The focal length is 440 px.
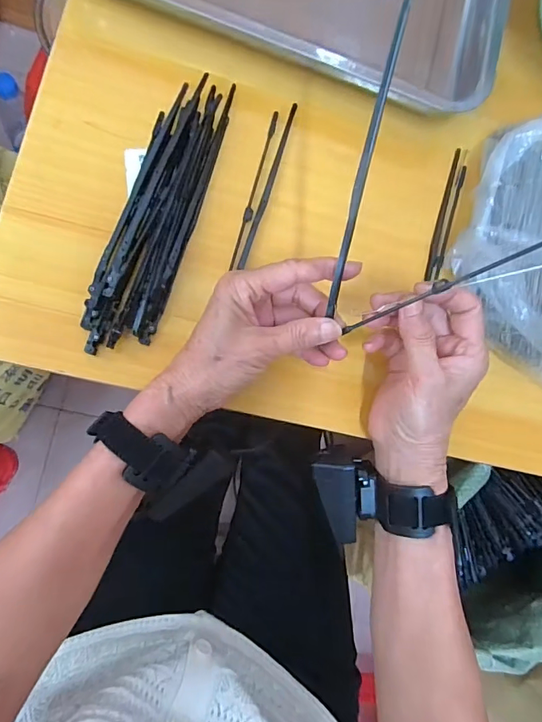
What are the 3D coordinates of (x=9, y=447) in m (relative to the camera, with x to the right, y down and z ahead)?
(-0.433, 0.144, 0.710)

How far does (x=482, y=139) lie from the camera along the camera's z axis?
15.48 inches

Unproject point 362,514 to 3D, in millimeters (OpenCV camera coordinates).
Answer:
(66, 112, 319)

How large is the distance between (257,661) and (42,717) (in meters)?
0.167

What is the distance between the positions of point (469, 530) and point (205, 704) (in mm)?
444

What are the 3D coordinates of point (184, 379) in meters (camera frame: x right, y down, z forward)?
(-0.054, 0.011, 0.268)

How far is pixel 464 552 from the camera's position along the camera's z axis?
60.0cm

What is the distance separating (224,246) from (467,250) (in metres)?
0.188

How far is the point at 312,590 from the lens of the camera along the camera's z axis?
44.2cm

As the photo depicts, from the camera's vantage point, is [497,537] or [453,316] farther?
[497,537]

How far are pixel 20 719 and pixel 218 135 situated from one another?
0.449m

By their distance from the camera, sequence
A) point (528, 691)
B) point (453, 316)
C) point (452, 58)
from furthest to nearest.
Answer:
point (528, 691) > point (452, 58) > point (453, 316)

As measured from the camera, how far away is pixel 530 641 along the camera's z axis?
1.664 feet

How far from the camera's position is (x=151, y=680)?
0.300 m

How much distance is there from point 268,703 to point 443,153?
1.584 feet

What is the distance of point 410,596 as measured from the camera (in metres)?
0.292

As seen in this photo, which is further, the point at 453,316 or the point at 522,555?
the point at 522,555

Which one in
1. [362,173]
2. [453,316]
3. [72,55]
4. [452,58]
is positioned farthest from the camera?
[452,58]

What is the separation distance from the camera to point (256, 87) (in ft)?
1.183

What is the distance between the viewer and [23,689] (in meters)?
0.243

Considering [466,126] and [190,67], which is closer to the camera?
[190,67]

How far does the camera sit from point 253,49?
365 millimetres

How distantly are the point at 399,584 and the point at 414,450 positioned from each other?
95 mm
